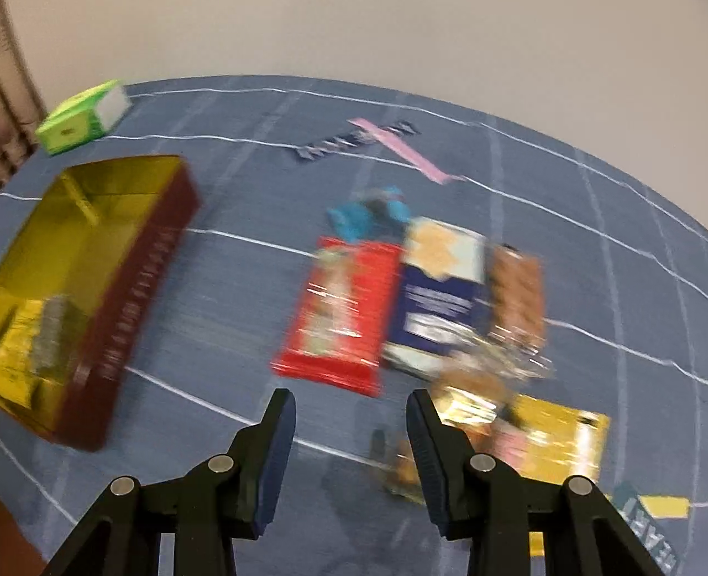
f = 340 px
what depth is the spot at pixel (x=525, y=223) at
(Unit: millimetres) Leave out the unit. 277
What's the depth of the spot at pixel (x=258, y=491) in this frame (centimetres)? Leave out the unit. 6.5
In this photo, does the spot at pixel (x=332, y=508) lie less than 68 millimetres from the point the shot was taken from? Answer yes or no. No.
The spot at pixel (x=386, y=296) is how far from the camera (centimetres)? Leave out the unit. 21.5
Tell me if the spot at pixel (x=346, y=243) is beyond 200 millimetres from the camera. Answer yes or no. Yes.
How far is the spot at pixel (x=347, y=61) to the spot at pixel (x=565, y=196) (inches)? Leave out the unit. 12.5
